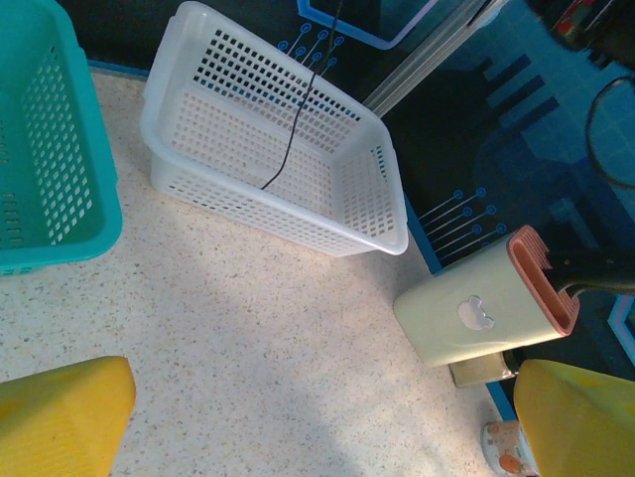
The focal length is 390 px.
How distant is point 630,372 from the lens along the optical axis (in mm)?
556

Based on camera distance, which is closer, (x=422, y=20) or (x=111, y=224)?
(x=111, y=224)

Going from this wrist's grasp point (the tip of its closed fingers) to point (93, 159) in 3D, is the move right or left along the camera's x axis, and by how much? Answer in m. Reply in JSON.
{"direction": "left", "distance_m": 0.174}

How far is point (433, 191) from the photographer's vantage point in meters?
0.759

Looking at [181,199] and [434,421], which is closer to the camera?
[181,199]

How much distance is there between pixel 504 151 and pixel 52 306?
0.671 m

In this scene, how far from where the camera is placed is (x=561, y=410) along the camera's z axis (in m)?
0.077

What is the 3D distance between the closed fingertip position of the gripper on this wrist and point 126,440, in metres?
0.302

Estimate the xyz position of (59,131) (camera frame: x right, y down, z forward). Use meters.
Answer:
(-0.222, -0.091, 0.329)

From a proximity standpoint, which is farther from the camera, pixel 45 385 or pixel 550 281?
pixel 550 281

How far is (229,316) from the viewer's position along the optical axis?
0.423 metres

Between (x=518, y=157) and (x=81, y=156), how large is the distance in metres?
0.627

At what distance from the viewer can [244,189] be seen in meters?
0.375

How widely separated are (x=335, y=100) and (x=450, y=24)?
274 mm

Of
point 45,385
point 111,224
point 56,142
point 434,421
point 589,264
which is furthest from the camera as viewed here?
point 434,421

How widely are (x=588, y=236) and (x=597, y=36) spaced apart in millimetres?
459

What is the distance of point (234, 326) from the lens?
16.55 inches

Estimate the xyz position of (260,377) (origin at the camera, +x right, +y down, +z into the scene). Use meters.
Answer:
(-0.061, 0.149, 0.412)

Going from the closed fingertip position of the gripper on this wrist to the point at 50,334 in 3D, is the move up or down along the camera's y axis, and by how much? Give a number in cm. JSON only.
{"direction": "down", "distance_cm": 4.5}

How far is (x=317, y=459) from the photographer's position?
40.7cm

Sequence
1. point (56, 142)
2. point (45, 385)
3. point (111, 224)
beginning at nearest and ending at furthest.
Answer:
1. point (45, 385)
2. point (111, 224)
3. point (56, 142)

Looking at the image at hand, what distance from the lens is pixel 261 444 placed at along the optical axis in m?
0.379

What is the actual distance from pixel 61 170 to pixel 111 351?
0.531 ft

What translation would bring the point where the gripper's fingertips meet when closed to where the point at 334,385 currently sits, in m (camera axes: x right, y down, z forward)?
(0.020, 0.143, 0.372)

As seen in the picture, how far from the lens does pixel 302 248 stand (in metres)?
0.536

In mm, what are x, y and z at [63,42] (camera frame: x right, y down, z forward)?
(-218, -167, 327)

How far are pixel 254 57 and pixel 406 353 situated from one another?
1.549 ft
